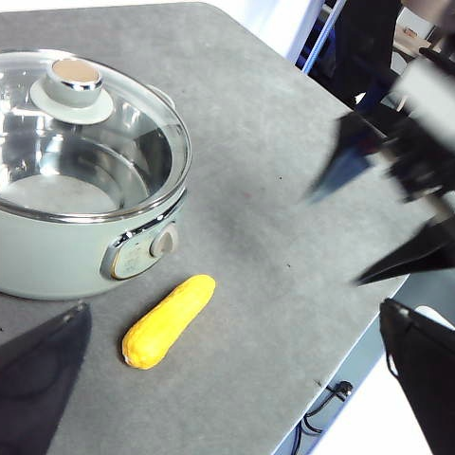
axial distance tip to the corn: 255 mm
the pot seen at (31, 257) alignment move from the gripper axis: left: 170 mm; down: 77 mm
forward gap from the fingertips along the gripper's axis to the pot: 213 mm
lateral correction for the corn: left
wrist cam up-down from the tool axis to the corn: down: 166 mm
